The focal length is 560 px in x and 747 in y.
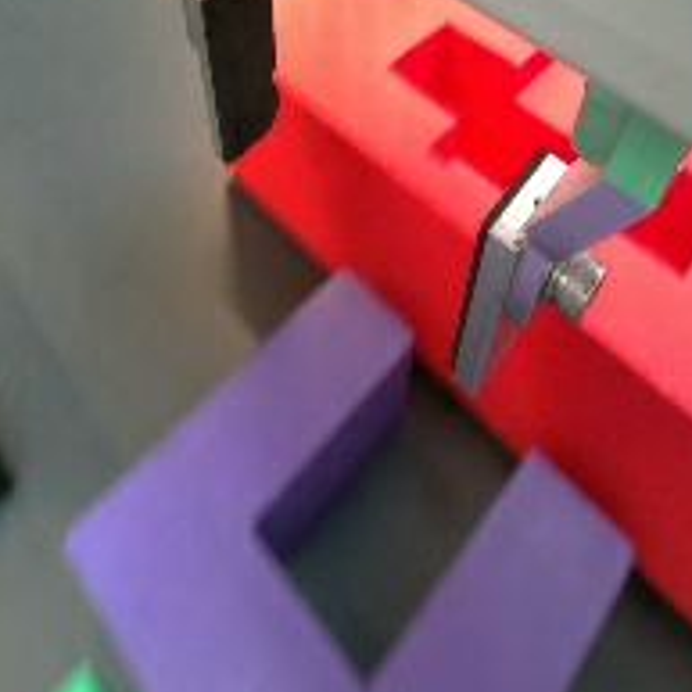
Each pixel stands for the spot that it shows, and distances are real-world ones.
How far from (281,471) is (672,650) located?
4.48 inches

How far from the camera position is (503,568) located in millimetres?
135

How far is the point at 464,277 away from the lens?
163 mm

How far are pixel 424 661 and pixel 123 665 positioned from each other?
82 mm

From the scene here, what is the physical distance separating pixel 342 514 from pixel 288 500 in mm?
28

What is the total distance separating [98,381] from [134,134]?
0.353 feet

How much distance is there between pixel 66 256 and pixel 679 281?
0.211m

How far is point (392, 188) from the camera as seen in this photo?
0.169 metres

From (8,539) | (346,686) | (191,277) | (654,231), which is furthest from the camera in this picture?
(191,277)

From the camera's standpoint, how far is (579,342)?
142 mm

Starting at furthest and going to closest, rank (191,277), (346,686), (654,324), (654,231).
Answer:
(191,277)
(654,231)
(654,324)
(346,686)

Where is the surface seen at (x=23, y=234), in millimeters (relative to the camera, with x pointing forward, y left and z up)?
(224, 133, 35)

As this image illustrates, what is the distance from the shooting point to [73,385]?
0.622 feet

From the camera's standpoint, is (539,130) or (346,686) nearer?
(346,686)

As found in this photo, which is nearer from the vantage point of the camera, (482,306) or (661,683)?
(482,306)

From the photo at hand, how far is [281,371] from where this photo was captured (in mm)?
159

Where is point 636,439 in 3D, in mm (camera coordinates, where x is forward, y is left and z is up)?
(142, -72, -17)

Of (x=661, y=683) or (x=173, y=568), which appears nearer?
(x=173, y=568)

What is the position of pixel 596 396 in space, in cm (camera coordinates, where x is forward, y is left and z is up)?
(14.5, -6.4, -1.0)

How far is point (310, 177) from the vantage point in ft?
0.651

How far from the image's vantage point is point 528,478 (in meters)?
0.146

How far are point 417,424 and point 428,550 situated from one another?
33mm

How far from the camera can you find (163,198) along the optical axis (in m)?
0.236
